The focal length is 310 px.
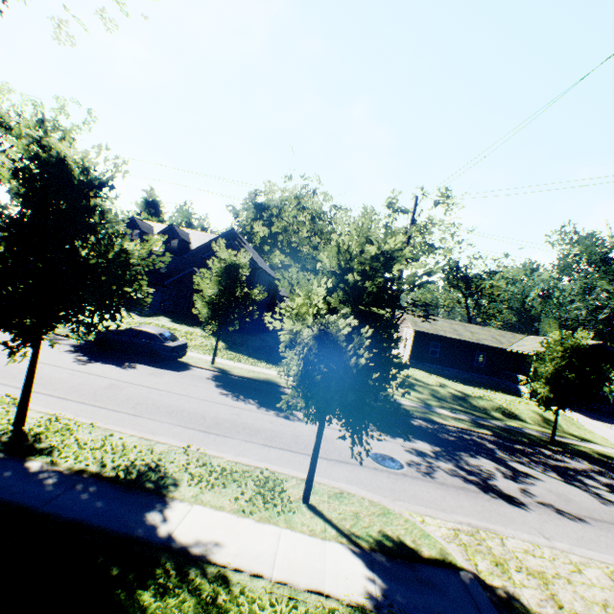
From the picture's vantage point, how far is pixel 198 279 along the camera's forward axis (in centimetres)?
1709

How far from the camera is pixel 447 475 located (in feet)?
32.6

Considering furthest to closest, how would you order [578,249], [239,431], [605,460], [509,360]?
[578,249], [509,360], [605,460], [239,431]

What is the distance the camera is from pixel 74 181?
264 inches

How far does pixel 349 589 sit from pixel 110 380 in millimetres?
11332

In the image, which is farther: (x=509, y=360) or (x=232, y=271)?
(x=509, y=360)

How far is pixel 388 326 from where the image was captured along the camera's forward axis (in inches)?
253

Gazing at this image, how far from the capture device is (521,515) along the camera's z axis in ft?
27.3

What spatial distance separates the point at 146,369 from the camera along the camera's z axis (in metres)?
14.7

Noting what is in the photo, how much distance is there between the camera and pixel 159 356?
53.0 ft

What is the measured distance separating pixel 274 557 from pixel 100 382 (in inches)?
394

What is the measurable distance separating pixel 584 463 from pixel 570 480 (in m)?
3.99

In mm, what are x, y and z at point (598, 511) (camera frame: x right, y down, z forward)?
(9114, 6411, 9609)

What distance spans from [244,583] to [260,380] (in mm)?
12498

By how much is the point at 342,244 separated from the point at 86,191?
6061 mm

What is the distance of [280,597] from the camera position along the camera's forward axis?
4441mm

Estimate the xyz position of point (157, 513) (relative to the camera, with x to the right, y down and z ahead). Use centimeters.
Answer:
(-269, 373, 554)

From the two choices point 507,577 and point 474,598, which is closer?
point 474,598

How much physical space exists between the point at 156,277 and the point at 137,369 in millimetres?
24603

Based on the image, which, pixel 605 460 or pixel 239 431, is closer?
pixel 239 431

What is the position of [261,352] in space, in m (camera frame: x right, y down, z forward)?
(-3.72, 3.72, 25.05)

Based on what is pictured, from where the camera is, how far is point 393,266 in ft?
19.6

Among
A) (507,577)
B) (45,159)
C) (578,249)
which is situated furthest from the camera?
(578,249)
